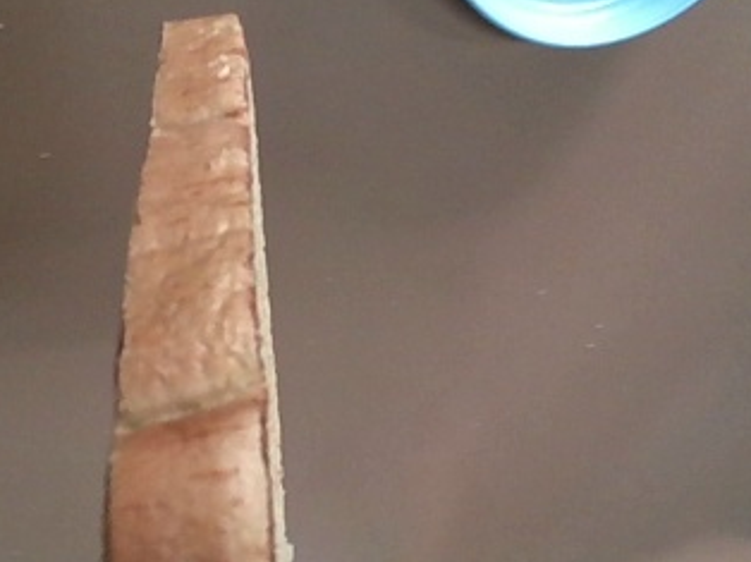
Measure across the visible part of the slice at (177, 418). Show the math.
Real size ~ 1.8 cm
Endpoints: (118, 418), (276, 418)
Size in the image = 276 - 118 = 158 px
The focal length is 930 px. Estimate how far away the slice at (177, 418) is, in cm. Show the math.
Distance = focal length * real size / size in the image = 930 * 1.8 / 158 = 10.6 cm
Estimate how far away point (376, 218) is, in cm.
51.3
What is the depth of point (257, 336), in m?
0.119
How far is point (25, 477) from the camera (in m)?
0.536
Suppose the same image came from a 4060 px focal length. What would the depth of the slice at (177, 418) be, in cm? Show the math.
Distance = focal length * real size / size in the image = 4060 * 1.8 / 158 = 46.3 cm
